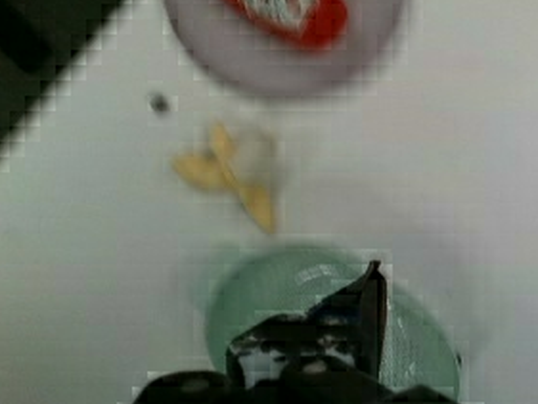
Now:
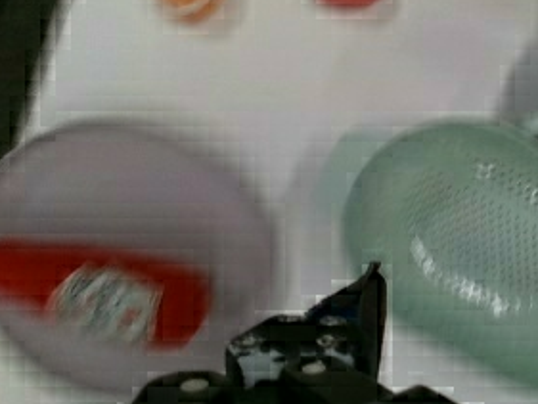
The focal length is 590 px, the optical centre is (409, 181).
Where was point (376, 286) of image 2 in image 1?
on the gripper
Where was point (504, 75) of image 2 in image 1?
hidden
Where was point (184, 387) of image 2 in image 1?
on the gripper
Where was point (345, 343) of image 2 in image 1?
on the gripper
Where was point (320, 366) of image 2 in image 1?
on the gripper
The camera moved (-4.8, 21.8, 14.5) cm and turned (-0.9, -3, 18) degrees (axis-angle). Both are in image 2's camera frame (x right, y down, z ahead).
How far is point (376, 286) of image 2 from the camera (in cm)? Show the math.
In image 1: it moves with the camera, so can't triangulate
Depth by eye ≈ 14.5 cm
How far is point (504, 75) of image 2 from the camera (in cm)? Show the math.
In image 1: hidden, so can't triangulate
Depth by eye ≈ 46.6 cm
